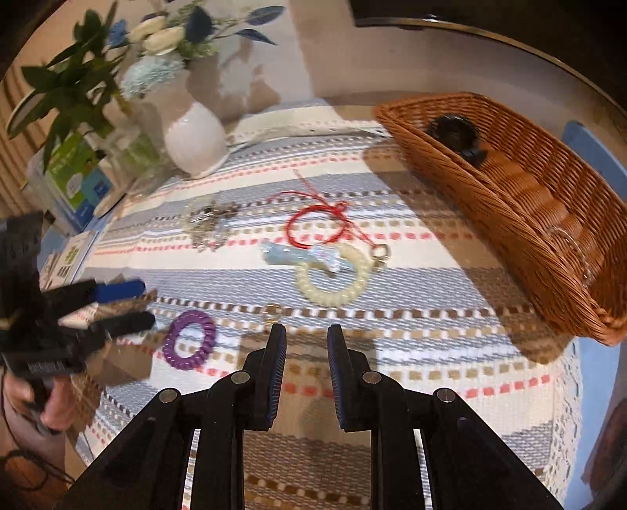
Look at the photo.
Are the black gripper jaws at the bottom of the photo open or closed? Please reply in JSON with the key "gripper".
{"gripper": "open"}
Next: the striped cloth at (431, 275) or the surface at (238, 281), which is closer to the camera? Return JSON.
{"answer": "striped cloth at (431, 275)"}
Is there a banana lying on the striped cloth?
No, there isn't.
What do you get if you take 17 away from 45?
28
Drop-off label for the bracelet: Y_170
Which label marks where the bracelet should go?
Y_170
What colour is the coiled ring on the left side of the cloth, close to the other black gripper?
The coiled ring is purple.
